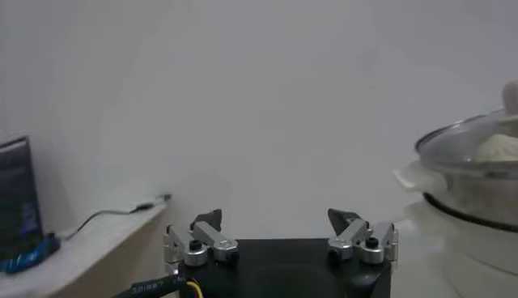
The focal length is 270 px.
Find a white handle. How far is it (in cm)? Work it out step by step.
Pixel: (418, 179)
Edge pixels: (394, 176), (443, 178)
Size in pixels = √((443 − 394)² + (178 − 176)²) = 49 px
Real size ≈ 6.0 cm
Distance from the camera = focal length × real size ÷ size in pixels = 270 × 6.0 ÷ 49 = 33.1 cm
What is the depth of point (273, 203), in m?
0.654
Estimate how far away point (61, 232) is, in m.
0.665
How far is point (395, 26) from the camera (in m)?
0.584
